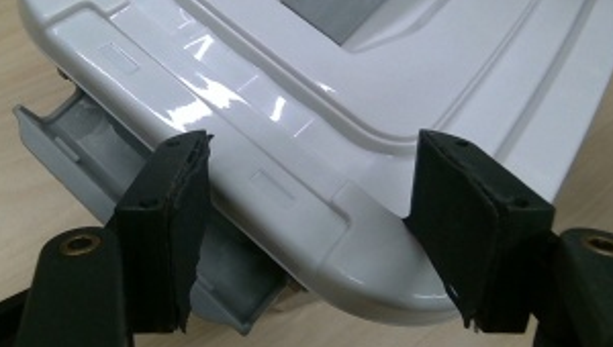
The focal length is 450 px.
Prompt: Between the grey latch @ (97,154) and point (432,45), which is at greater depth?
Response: Point (432,45)

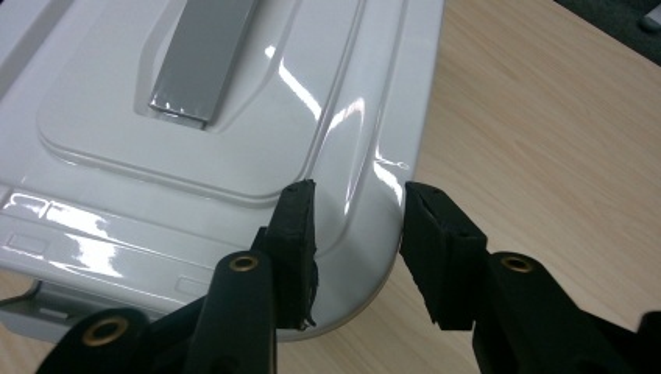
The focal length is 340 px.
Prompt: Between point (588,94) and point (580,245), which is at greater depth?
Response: Point (588,94)

